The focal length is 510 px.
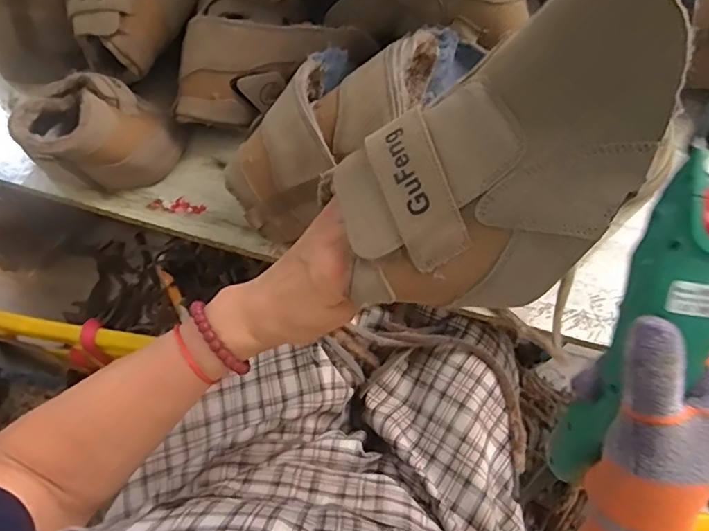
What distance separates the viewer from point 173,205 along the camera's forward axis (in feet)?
1.973

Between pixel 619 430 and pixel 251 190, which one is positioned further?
pixel 251 190

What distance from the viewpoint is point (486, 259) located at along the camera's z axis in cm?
29.1

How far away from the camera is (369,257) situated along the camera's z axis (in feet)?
0.986

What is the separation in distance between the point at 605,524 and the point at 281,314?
0.722 ft

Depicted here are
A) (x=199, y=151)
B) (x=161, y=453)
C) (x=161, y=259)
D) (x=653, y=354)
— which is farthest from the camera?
(x=161, y=259)

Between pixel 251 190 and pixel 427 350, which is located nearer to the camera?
pixel 251 190

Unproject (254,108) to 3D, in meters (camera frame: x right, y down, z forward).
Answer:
(-0.116, -0.180, 0.597)

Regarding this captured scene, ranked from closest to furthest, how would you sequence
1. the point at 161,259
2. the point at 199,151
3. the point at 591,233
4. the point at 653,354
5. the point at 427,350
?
the point at 653,354 < the point at 591,233 < the point at 427,350 < the point at 199,151 < the point at 161,259

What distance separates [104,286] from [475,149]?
107.4cm

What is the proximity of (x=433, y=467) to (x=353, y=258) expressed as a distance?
0.287 meters

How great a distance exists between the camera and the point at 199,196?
611 millimetres

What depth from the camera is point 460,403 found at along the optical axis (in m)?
0.516

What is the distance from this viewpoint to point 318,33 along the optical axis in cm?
57.9

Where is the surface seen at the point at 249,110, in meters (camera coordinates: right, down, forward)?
(-0.121, -0.178, 0.598)

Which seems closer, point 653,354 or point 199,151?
point 653,354

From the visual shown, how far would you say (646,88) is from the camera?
0.240m

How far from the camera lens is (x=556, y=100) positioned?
0.259m

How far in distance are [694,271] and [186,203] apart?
20.38 inches

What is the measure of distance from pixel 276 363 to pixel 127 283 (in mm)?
765

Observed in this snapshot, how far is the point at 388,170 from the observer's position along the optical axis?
30.5 cm

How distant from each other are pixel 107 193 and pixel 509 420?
1.716 ft

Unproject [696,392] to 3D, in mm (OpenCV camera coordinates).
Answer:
(175, 65, 258)
